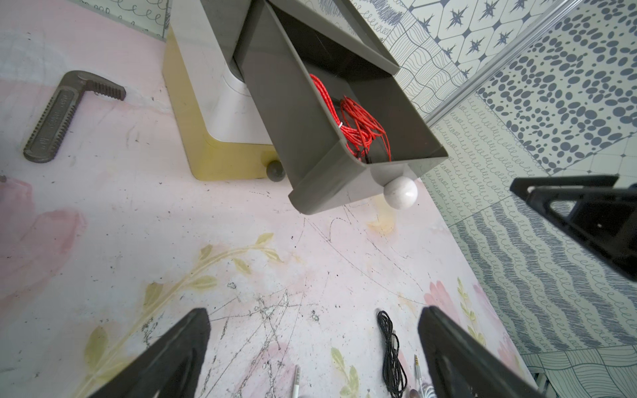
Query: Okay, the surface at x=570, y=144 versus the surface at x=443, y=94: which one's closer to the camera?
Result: the surface at x=570, y=144
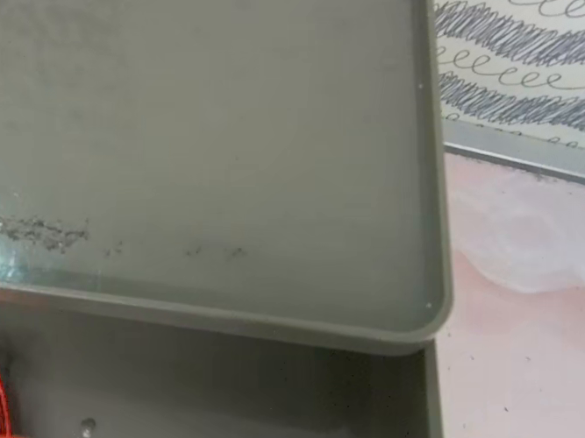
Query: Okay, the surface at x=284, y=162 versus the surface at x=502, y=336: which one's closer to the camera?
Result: the surface at x=284, y=162
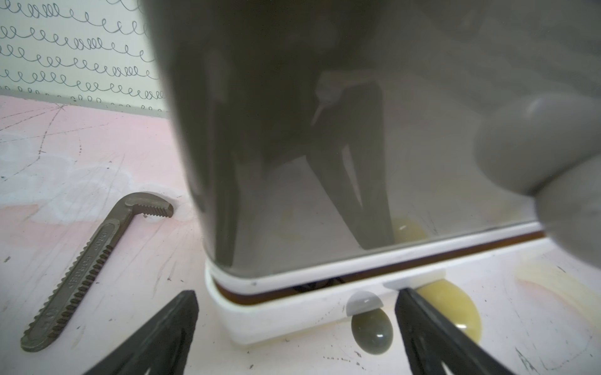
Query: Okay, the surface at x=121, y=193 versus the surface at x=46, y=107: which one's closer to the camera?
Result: the surface at x=121, y=193
